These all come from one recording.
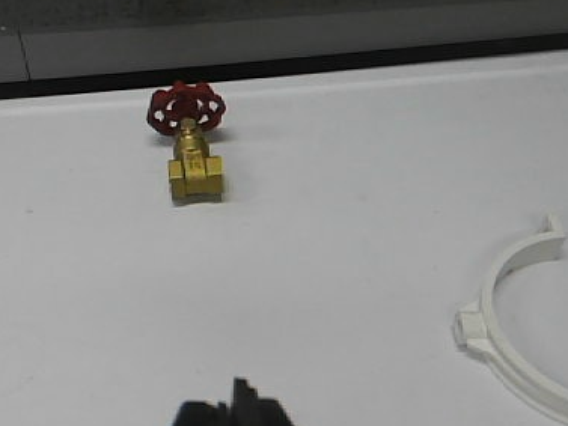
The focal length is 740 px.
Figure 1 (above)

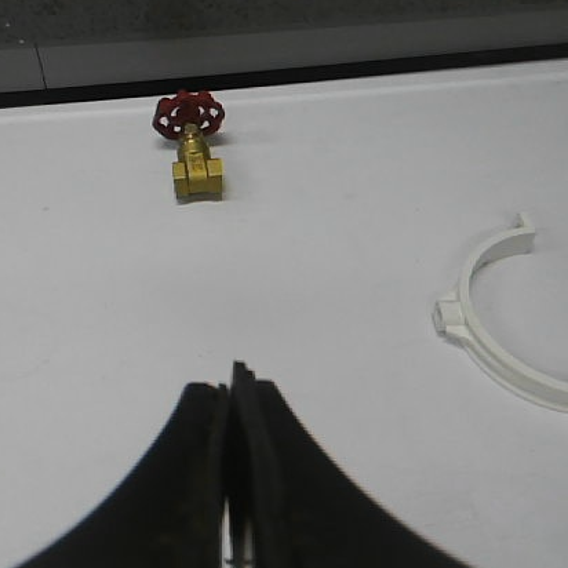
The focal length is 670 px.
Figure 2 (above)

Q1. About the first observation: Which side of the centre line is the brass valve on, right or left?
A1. left

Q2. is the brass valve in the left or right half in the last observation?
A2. left

